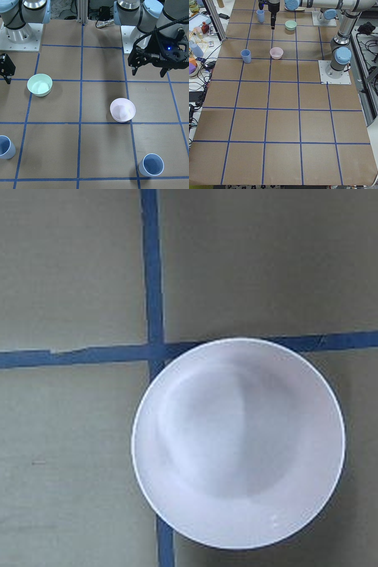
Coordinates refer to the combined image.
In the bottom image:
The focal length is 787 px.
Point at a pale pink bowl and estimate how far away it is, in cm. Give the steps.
Location: (237, 441)
Endpoints: (131, 443), (345, 443)
Size in pixels = 345 - 131 = 214 px
Real size ~ 12.0 cm
Depth = focal length * real size / size in pixels = 787 * 12.0 / 214 = 44.1 cm
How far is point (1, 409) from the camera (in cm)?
48.2
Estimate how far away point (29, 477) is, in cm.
48.7
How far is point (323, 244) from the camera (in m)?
0.476
